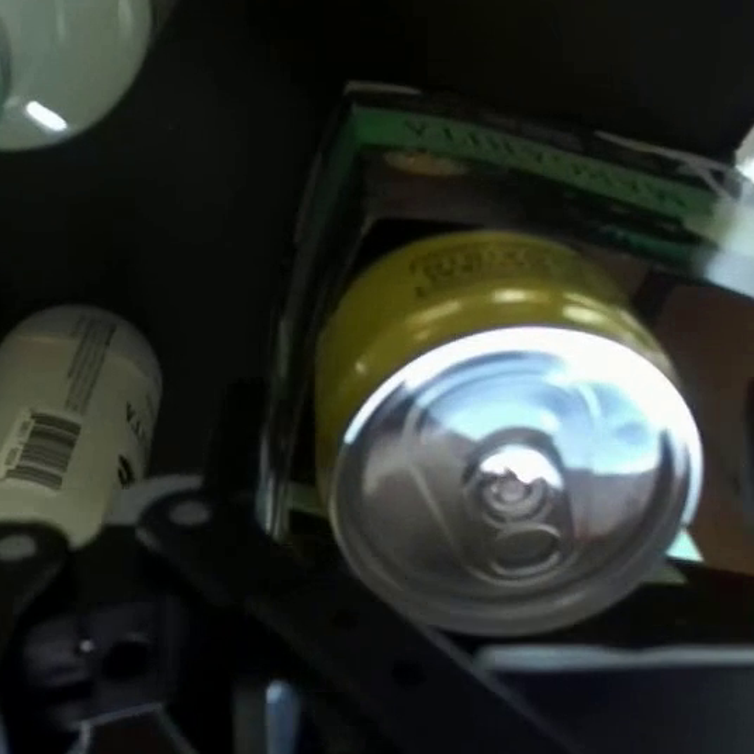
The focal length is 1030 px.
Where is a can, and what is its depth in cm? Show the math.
Position in the image: (505, 426)
Endpoints: (428, 237), (566, 623)
Apparent size = √((566 - 428)² + (623 - 237)²) = 410 px
True size ≈ 6.3 cm
Distance from the camera = focal length · true size / apparent size = 1030 · 6.3 / 410 = 15.8 cm
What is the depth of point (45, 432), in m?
0.23
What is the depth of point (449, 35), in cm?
26.6
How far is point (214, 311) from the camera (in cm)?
29.9
